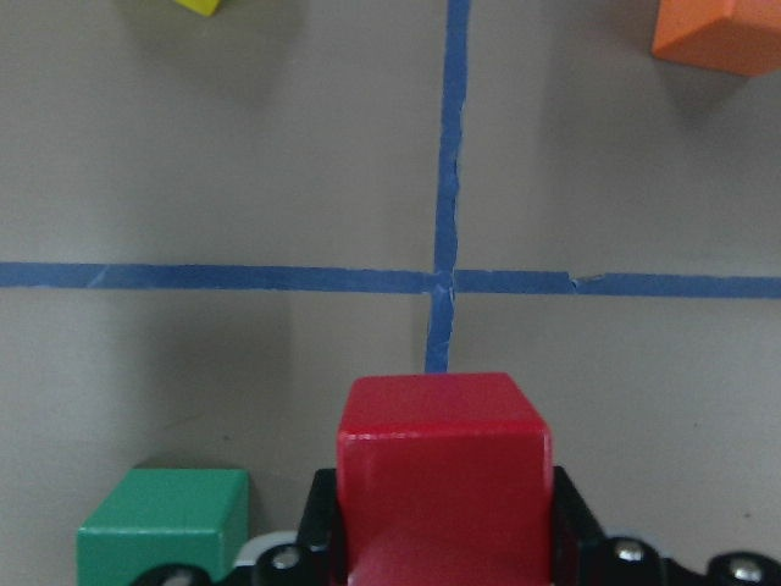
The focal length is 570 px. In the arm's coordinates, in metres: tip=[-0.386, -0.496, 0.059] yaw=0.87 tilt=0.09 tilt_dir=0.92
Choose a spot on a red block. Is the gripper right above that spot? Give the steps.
Red block: pixel (446, 469)
Where the gripper would land: (437, 498)
Error right in the picture ≈ -0.003 m
Error up in the picture ≈ 0.022 m
Picture right, in the arm's axes = (cos(yaw), sin(yaw)) = (cos(0.87), sin(0.87)) = (0.645, 0.764)
Picture up, in the arm's axes = (-sin(yaw), cos(yaw)) = (-0.764, 0.645)
Move = error right * picture right + error up * picture up = -0.003 * (0.645, 0.764) + 0.022 * (-0.764, 0.645) = (-0.019, 0.012) m
New position = tip + move = (-0.386, -0.496) + (-0.019, 0.012) = (-0.405, -0.484) m
Distance to move = sqrt((-0.019)^2 + 0.012^2) = 0.022 m
Lined up (within 0.02 m)? 0.022 >= 0.02, so no
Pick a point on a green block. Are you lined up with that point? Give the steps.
Green block: pixel (164, 515)
Where the gripper would land: (437, 498)
Error right in the picture ≈ -0.090 m
Error up in the picture ≈ -0.022 m
Picture right, in the arm's axes = (cos(yaw), sin(yaw)) = (cos(0.87), sin(0.87)) = (0.645, 0.764)
Picture up, in the arm's axes = (-sin(yaw), cos(yaw)) = (-0.764, 0.645)
Move = error right * picture right + error up * picture up = -0.090 * (0.645, 0.764) + (-0.022) * (-0.764, 0.645) = (-0.041, -0.083) m
New position = tip + move = (-0.386, -0.496) + (-0.041, -0.083) = (-0.427, -0.579) m
Distance to move = sqrt((-0.041)^2 + (-0.083)^2) = 0.093 m
Lined up (within 0.02 m)? 0.093 >= 0.02, so no
